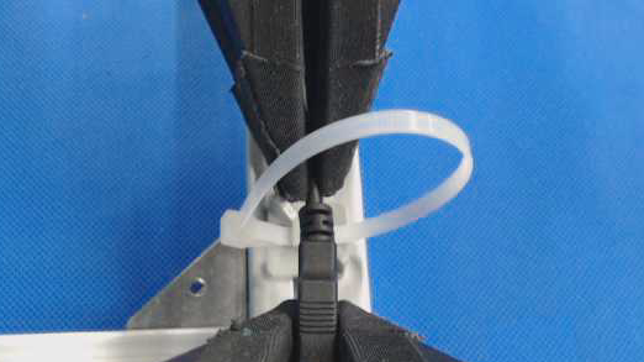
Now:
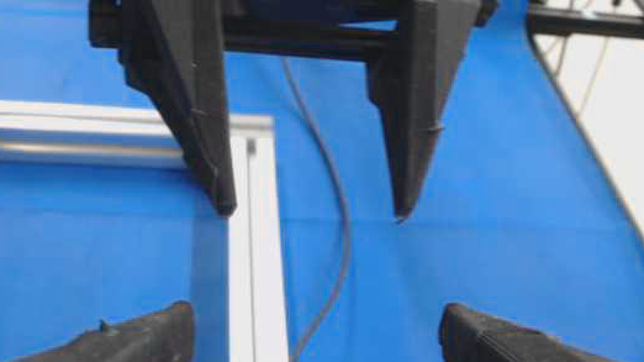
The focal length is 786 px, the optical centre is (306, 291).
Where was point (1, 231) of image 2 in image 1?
out of view
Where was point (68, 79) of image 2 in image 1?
out of view
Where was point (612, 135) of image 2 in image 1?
out of view
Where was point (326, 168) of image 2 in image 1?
out of view
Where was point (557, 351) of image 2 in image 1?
on the gripper
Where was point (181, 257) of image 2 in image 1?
out of view
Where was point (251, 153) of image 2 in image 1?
out of view
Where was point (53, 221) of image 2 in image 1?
out of view
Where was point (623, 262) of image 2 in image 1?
out of view
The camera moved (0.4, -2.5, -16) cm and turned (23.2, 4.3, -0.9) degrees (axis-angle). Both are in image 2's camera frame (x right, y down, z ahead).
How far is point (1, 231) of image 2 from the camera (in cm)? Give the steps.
Match in image 1: out of view, so can't triangulate
Estimated depth ~ 48.0 cm
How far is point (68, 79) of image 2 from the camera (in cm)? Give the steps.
Match in image 1: out of view, so can't triangulate
Estimated depth ~ 61.2 cm
